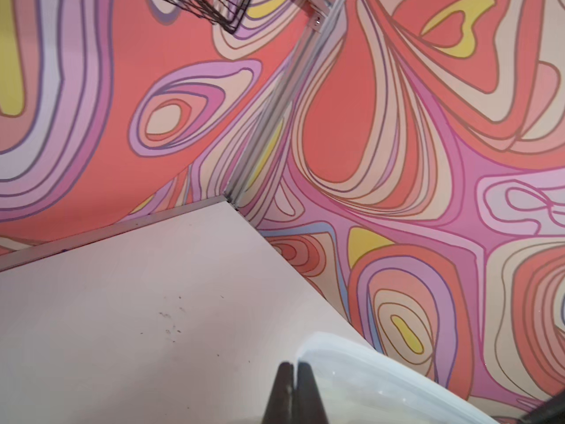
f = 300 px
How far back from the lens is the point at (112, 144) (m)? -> It's roughly 0.438 m from the lens.
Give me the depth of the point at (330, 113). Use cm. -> Roughly 62.9 cm.
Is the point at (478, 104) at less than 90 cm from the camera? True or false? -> true
